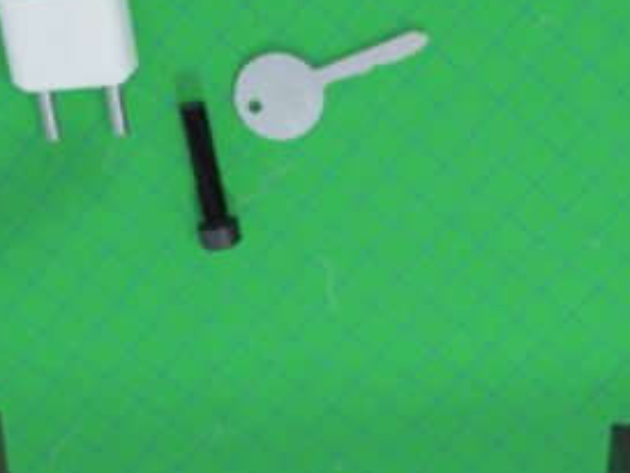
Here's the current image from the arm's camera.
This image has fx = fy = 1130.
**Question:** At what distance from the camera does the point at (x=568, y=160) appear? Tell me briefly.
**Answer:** Seen from the camera, the point at (x=568, y=160) lies at a depth of 13in.

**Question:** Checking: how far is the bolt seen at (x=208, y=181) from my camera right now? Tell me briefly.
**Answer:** The z-distance from the camera to the bolt seen at (x=208, y=181) is 13in.

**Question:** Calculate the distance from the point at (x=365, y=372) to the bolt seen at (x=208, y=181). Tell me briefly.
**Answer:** Taking depth into account, the point at (x=365, y=372) and the bolt seen at (x=208, y=181) are 3in apart.

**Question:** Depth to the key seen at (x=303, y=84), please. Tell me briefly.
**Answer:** The camera is separated from the key seen at (x=303, y=84) by 13in.

